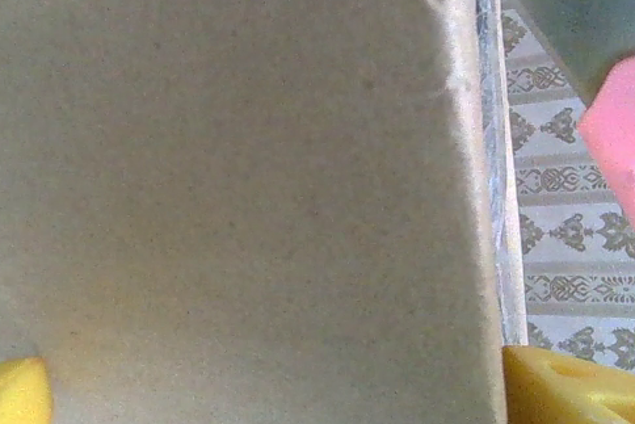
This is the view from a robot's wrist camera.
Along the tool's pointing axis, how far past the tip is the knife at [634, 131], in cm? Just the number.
1.7
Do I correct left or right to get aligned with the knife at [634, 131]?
right
